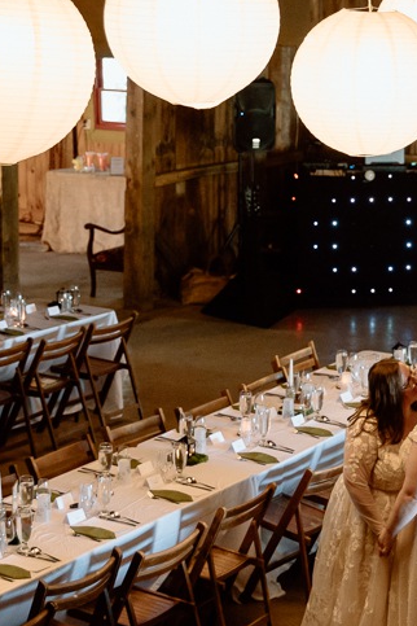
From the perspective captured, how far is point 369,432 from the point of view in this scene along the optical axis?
6.02 meters

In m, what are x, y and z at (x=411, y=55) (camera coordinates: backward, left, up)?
(-4.75, -0.70, 0.89)

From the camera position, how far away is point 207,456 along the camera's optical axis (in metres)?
6.94

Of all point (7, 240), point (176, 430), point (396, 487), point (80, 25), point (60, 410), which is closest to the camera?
point (80, 25)

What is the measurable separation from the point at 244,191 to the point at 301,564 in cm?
642

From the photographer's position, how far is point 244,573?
707 centimetres

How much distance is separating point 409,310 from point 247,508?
7.20 m

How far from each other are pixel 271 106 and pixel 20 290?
288cm

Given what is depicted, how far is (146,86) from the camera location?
181 inches

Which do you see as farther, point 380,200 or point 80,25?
point 380,200

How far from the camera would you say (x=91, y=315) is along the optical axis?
32.2ft

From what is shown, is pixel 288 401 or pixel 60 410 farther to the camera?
pixel 60 410

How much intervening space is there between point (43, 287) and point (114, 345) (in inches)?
146

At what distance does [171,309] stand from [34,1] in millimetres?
8874

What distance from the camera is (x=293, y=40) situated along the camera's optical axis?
14598mm

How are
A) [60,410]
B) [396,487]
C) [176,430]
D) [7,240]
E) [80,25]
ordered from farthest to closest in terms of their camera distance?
[7,240] → [60,410] → [176,430] → [396,487] → [80,25]

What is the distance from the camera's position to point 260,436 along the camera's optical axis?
23.5 ft

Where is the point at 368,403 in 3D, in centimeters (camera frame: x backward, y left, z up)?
(-604, -69, -39)

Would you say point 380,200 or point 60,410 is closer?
point 60,410

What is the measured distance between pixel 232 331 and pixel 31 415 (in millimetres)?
3316

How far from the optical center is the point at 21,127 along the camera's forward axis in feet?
14.1

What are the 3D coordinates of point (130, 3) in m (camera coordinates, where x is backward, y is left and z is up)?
(-4.34, 0.25, 0.97)

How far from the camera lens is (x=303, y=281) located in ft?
43.2
